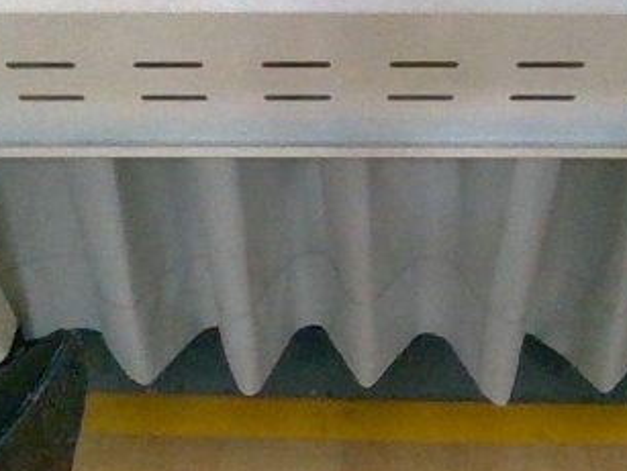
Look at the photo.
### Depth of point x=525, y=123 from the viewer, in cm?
57.2 cm, roughly.

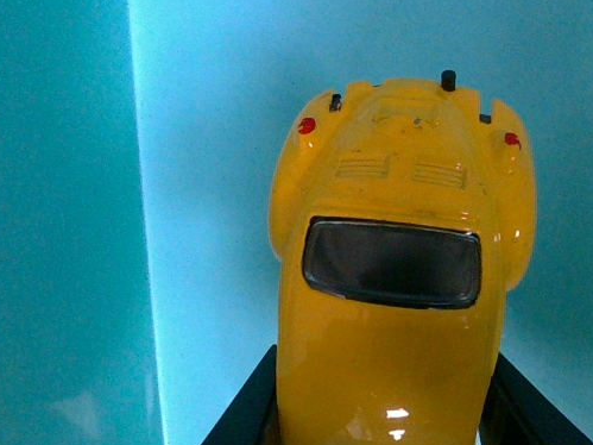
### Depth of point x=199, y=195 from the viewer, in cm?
15.5 cm, roughly.

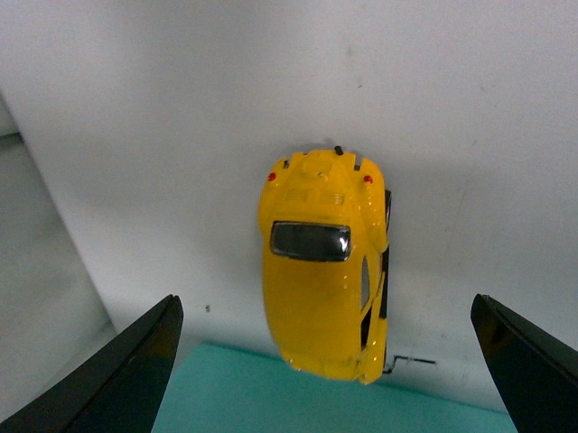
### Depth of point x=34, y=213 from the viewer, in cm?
18.1 cm, roughly.

